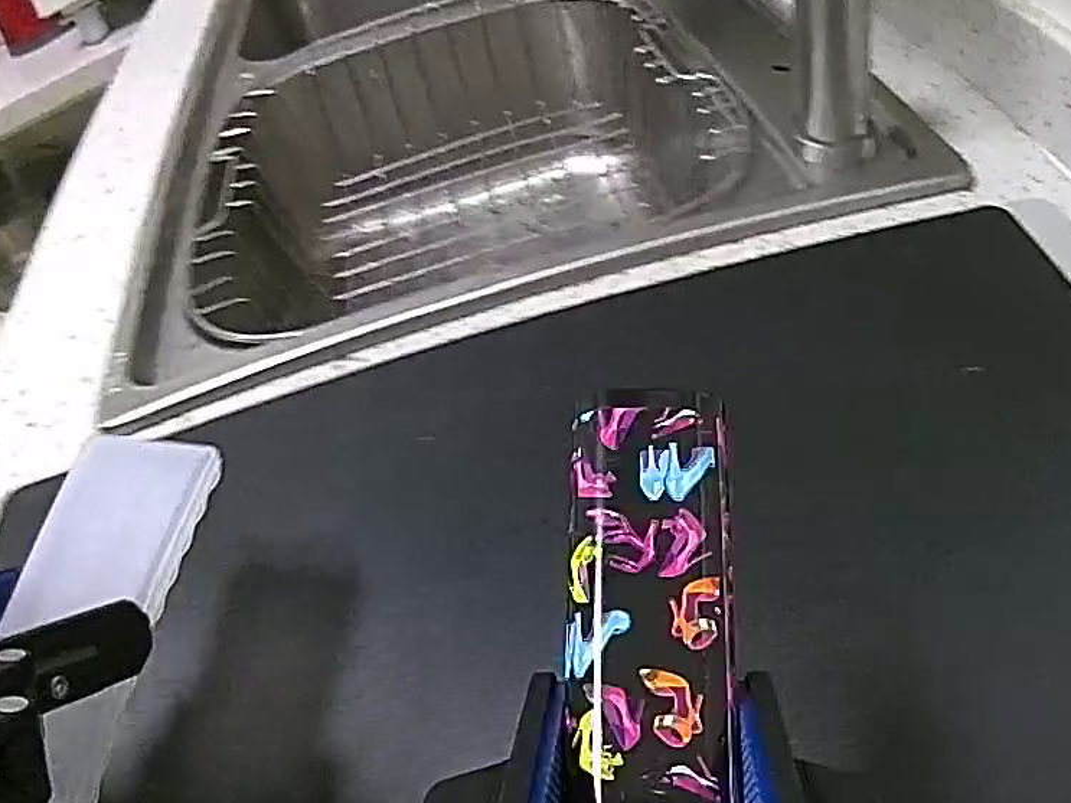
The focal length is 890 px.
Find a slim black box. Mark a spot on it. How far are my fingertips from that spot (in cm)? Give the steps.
Where the fingertips would meet: at (658, 734), depth ≈ 12.9 cm
Slim black box: at (650, 649), depth ≈ 11.0 cm
Forward = object depth − fingertip depth = 11.0 − 12.9 = -1.9 cm
Right of the fingertips ≈ -0.1 cm
Down from the fingertips ≈ -1.6 cm
Straight-line distance = √(forward² + right² + down²) = √((-1.9)² + (-0.1)² + (-1.6)²) = 2.5 cm
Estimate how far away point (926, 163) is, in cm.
36.1
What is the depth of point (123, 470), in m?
0.21
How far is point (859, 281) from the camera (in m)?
0.32
